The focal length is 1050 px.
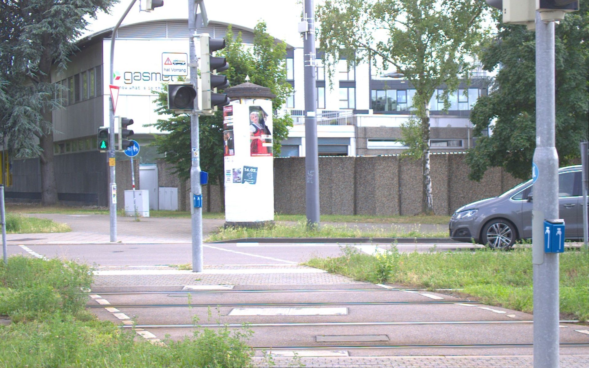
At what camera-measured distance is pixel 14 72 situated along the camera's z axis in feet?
167

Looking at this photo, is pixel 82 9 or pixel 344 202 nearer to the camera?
pixel 344 202

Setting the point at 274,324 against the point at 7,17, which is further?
the point at 7,17

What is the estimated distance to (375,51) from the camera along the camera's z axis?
33778 millimetres

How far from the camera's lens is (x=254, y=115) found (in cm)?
3023

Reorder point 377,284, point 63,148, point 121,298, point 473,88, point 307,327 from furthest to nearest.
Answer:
point 63,148
point 473,88
point 377,284
point 121,298
point 307,327

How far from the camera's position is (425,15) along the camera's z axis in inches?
1385

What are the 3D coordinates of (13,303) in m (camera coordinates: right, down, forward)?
(-3.08, 1.34, 11.57)

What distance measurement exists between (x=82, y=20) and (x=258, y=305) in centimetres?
3970

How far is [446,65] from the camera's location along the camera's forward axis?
34736 millimetres

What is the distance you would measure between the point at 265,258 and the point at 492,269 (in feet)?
17.8

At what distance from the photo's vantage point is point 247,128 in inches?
1192

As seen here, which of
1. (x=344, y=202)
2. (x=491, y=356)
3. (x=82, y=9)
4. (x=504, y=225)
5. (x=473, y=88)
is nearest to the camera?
(x=491, y=356)

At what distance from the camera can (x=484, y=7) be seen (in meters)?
34.6

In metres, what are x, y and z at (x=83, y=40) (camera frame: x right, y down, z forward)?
(-10.01, -6.66, 50.44)

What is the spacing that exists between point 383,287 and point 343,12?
22.3 m

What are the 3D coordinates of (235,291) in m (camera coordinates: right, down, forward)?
(-0.75, 1.45, 13.76)

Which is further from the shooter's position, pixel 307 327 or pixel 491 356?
pixel 307 327

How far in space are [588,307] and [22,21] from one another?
46.9 m

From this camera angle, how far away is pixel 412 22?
36.1 m

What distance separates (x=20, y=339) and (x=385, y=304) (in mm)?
4540

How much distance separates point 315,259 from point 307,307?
6820 millimetres

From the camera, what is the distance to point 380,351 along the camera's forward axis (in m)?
9.01
